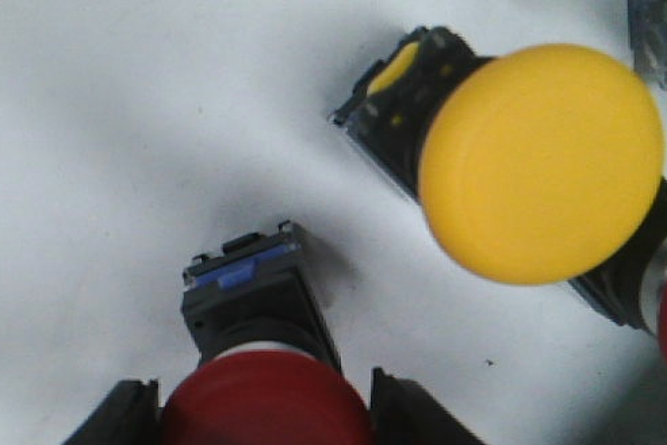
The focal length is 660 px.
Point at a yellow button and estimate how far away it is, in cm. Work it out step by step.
Location: (541, 160)
Opposite edges: (422, 205), (661, 125)
Size in pixels = √((661 - 422)² + (205 - 125)²) = 252 px
Physical size ≈ 3.8 cm
Depth = focal length × physical size / size in pixels = 660 × 3.8 / 252 = 10.0 cm
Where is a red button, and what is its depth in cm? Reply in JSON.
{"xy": [268, 434], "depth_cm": 11.1}
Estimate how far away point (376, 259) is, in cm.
18.9
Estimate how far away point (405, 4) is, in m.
0.167
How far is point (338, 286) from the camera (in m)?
0.190
